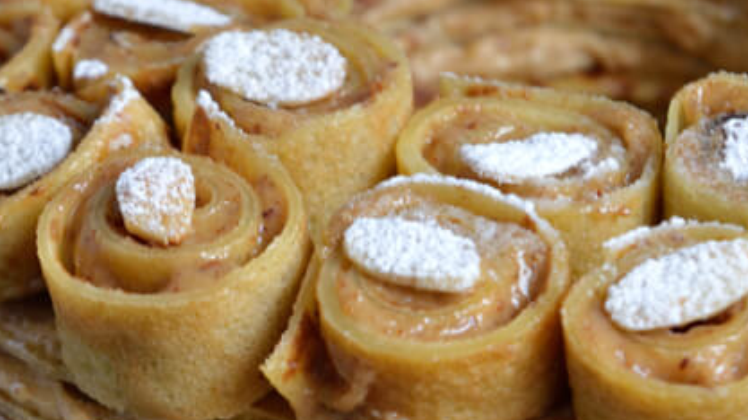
the rolled crepe located at <427, 315> z distance from camera (mm):
502
